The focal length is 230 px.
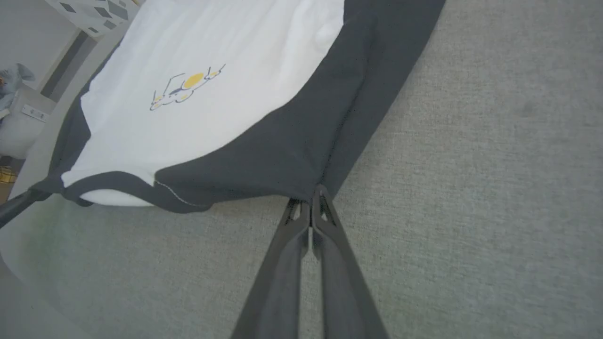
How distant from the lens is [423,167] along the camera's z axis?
0.467ft

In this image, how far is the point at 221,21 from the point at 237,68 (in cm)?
9.6

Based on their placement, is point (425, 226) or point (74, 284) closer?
point (425, 226)

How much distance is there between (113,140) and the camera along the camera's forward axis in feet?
0.855

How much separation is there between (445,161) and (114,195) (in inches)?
10.95

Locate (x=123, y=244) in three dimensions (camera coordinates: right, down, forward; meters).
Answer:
(-0.163, 0.070, 0.209)

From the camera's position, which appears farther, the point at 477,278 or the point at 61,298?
the point at 61,298

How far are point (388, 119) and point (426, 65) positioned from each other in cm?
5.2

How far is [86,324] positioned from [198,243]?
0.141m

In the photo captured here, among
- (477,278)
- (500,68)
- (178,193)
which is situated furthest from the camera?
(178,193)

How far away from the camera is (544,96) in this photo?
133 millimetres

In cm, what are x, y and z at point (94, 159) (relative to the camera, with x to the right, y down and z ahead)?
(-23.6, -1.0, 25.8)

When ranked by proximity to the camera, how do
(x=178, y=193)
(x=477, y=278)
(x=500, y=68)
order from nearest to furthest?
1. (x=477, y=278)
2. (x=500, y=68)
3. (x=178, y=193)

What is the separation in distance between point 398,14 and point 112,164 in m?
0.307

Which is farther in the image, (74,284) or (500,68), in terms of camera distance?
(74,284)

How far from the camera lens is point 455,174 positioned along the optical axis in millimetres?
135

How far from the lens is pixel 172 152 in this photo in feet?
0.718

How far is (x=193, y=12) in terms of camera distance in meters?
0.313

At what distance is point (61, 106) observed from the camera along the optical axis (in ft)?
1.228

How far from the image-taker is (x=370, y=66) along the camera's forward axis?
0.171 meters

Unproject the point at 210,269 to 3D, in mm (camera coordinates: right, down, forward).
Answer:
(-67, 75, 171)

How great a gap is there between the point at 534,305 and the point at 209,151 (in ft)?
0.755

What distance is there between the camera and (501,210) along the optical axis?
12.2 cm
